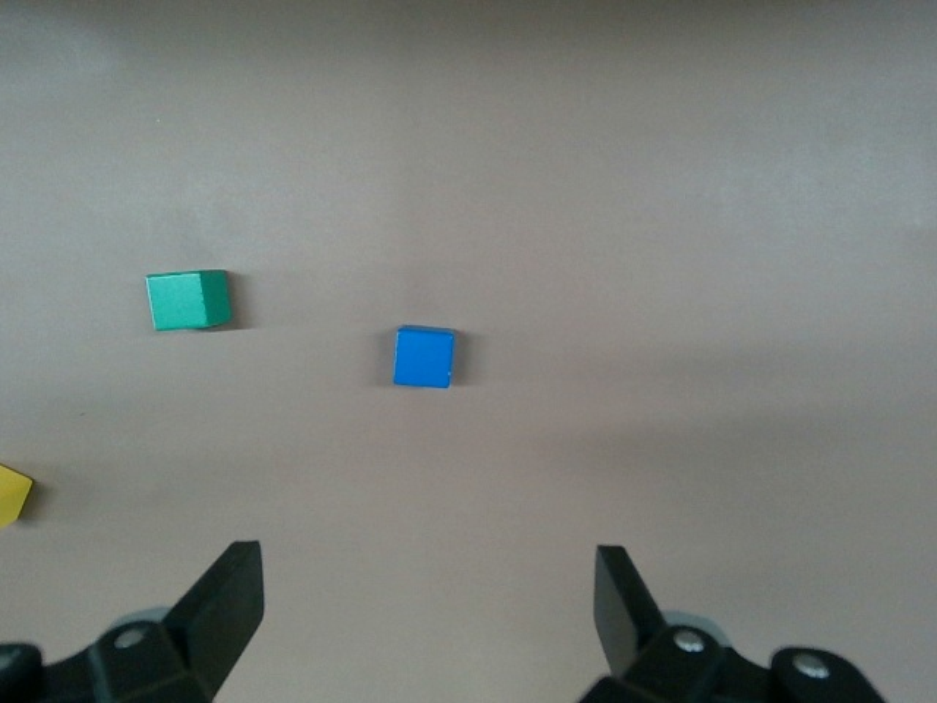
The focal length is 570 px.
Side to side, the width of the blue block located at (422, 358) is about 5.2 centimetres.
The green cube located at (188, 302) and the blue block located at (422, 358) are 21.2 centimetres apart.
